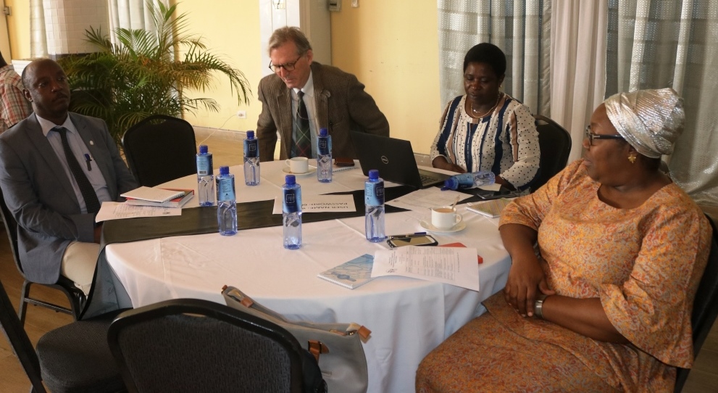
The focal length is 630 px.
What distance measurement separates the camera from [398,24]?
19.0ft

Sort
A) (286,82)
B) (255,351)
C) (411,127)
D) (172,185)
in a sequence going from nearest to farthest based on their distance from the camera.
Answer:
(255,351)
(172,185)
(286,82)
(411,127)

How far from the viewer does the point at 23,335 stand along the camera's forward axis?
183 centimetres

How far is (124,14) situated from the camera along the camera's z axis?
26.0 feet

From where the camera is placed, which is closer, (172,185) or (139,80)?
(172,185)

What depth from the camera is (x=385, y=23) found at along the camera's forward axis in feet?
19.2

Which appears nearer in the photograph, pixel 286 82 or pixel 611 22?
pixel 286 82

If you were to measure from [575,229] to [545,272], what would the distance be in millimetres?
184

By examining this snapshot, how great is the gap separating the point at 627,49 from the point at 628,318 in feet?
11.3

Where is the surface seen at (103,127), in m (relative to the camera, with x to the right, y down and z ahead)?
(-1.22, -0.33, 3.03)

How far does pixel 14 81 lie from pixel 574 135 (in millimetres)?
3893

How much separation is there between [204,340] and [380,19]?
5082mm

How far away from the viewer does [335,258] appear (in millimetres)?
1858

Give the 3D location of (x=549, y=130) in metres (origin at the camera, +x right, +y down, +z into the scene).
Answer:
(0.90, -0.31, 3.00)

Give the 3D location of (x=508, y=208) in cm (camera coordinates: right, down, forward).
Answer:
(49, 4, 209)

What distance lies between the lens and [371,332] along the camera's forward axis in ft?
5.43

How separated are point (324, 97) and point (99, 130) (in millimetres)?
1146

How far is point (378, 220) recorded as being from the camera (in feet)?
6.69

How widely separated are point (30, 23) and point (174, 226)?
8.03 meters

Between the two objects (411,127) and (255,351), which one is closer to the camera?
(255,351)

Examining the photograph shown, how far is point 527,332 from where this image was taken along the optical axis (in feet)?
5.68

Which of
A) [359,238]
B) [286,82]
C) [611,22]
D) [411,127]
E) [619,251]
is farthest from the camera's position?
[411,127]

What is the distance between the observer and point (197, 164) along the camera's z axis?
244cm
